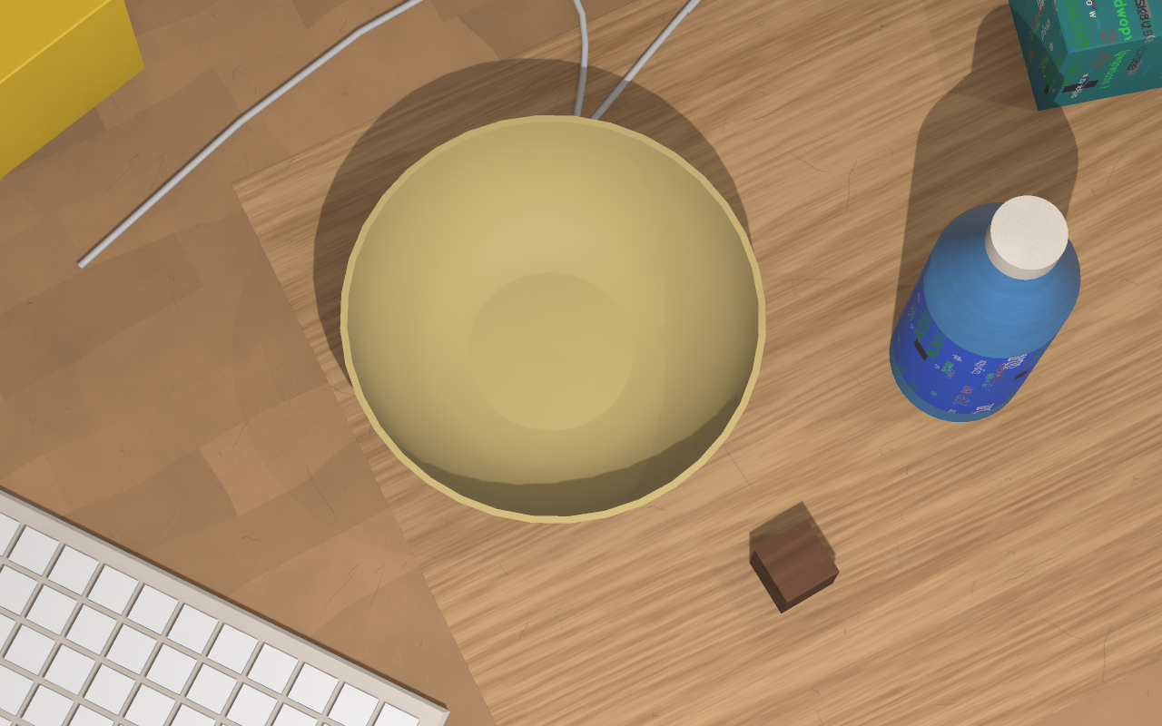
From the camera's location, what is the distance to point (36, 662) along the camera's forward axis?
3.980 ft

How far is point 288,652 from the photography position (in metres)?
1.22

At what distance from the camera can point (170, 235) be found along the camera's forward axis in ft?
4.21

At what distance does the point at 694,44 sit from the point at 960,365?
0.22 m

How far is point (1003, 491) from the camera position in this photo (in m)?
1.26

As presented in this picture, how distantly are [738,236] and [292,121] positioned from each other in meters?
0.22

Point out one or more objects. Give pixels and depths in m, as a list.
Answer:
- bowl (553, 318): 1.273 m

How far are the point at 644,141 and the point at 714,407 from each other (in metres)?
0.12

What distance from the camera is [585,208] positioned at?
1.27 meters

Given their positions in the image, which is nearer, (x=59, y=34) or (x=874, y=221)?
(x=59, y=34)

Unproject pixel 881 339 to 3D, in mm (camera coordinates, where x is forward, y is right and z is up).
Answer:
(1280, 133, 10)

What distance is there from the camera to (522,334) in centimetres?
127.1

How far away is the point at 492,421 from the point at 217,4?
233 millimetres

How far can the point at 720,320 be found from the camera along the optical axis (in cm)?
125.0

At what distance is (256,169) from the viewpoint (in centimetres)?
129.2

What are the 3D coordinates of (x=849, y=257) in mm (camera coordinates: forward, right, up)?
(1289, 120, 47)
